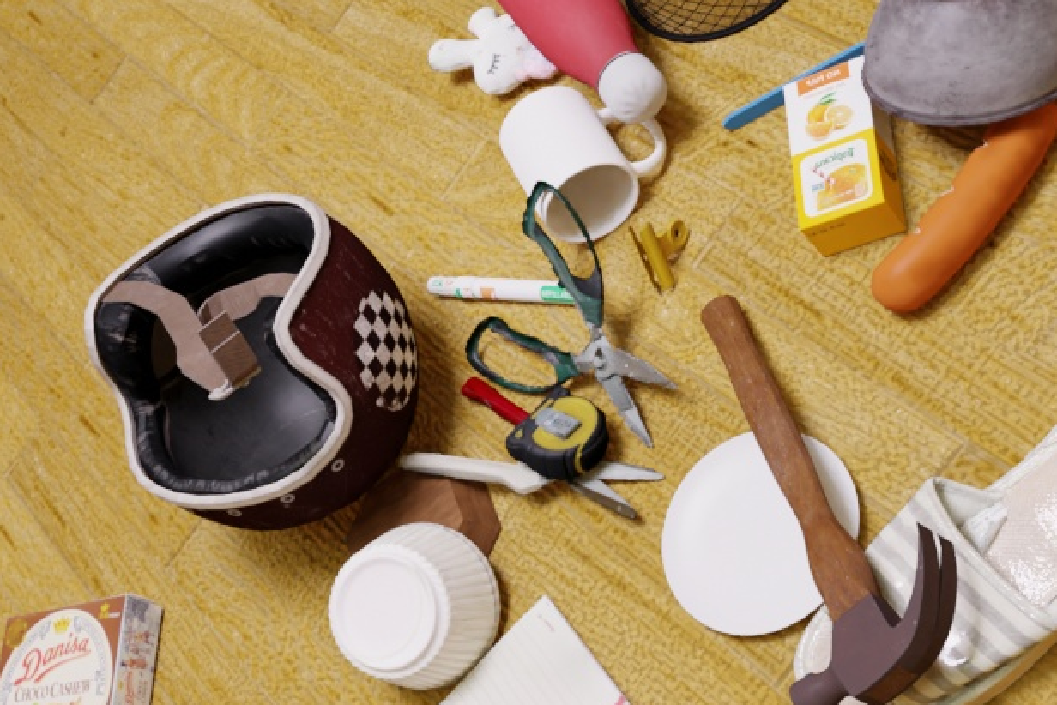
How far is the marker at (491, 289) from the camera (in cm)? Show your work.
Edge pixels: (426, 286), (569, 292)
Physical size parallel to the image plane ≈ 10.7 cm
Size in pixels = √((569 − 426)² + (292 − 286)²) = 143 px
Focal length ≈ 1570 px
Distance = focal length × physical size / size in pixels = 1570 × 10.7 / 143 = 117.5 cm
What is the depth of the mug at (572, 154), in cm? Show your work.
Edge pixels: (500, 146), (666, 146)
Physical size parallel to the image plane ≈ 12.2 cm
Size in pixels = 666 − 500 = 166 px
Distance = focal length × physical size / size in pixels = 1570 × 12.2 / 166 = 115.4 cm
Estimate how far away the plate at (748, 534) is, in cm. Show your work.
Edge pixels: (748, 431), (748, 636)
Physical size parallel to the image plane ≈ 12.9 cm
Size in pixels = 636 − 431 = 205 px
Distance = focal length × physical size / size in pixels = 1570 × 12.9 / 205 = 98.8 cm
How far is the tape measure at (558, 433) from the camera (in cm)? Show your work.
Edge pixels: (525, 465), (603, 412)
Physical size parallel to the image plane ≈ 6.4 cm
Size in pixels = √((603 − 525)² + (465 − 412)²) = 94 px
Distance = focal length × physical size / size in pixels = 1570 × 6.4 / 94 = 106.9 cm
